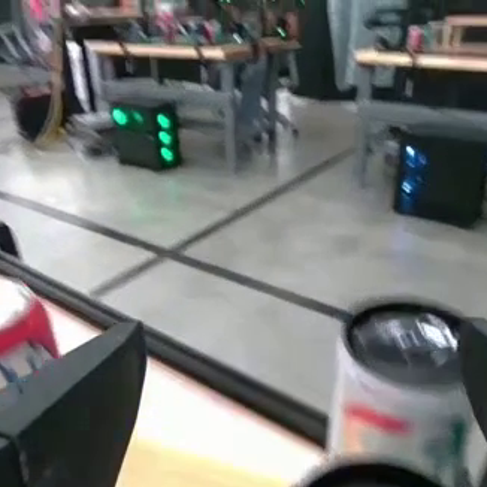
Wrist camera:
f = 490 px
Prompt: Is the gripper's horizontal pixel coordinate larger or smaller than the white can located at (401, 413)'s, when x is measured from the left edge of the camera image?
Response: smaller

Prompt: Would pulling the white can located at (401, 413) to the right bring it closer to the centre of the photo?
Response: no

